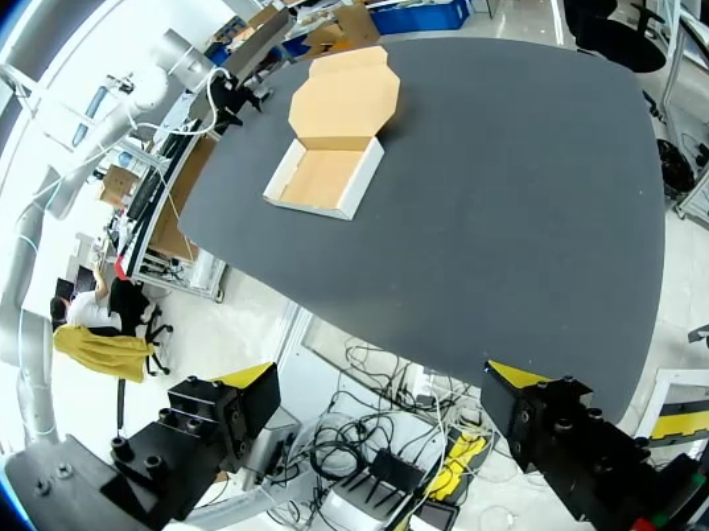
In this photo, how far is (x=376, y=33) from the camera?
6.354 feet

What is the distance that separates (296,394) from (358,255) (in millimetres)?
1005

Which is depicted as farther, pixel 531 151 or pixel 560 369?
pixel 531 151

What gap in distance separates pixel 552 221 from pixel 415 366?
0.866m

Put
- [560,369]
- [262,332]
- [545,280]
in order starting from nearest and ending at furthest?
[560,369] → [545,280] → [262,332]

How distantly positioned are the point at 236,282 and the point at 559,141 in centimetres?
180.9

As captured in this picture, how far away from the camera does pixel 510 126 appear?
0.350m

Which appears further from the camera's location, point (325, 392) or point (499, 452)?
point (325, 392)

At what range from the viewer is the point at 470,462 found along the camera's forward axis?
77.7cm

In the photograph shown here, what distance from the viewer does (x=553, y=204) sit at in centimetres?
28.9

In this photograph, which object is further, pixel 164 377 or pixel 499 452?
pixel 164 377

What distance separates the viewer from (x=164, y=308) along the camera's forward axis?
225.4cm

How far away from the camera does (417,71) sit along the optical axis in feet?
1.596

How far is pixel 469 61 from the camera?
1.420ft

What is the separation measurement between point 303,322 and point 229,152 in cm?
85.2

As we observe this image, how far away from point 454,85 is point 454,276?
380 millimetres

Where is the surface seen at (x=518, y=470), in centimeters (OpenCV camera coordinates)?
(58.4, 76.8, 68.6)

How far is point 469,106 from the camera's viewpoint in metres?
0.398

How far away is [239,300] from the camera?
1658 millimetres

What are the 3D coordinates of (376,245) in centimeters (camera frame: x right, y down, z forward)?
(3.2, -3.0, 40.0)

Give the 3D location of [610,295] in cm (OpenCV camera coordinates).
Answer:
(30.0, 3.4, 22.3)

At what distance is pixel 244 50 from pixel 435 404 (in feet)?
8.493

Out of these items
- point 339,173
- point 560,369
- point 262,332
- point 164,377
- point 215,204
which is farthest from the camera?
point 164,377
